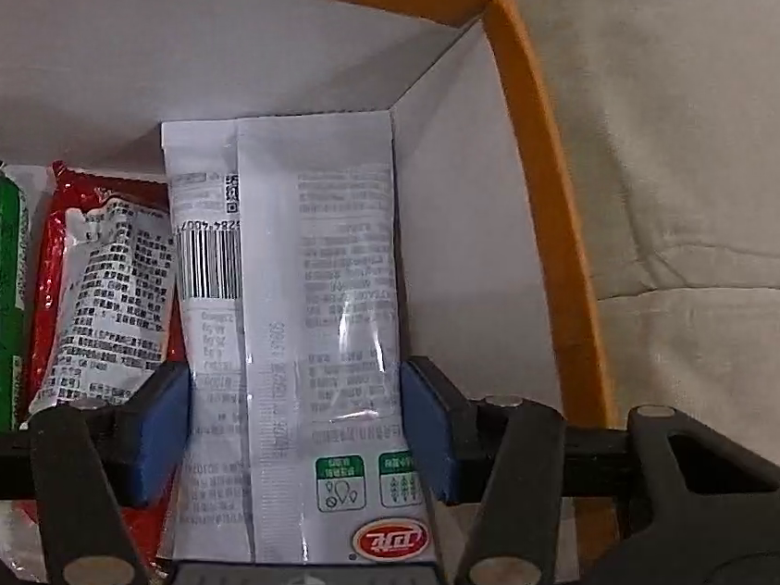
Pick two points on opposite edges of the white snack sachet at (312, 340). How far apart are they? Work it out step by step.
Real span ≈ 3.7 cm
Opposite edges: (247, 344), (398, 335)
Span in pixels = √((398 − 247)² + (344 − 335)²) = 151 px
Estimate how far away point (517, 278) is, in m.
0.139
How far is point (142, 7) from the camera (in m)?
0.141
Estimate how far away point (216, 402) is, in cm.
15.7
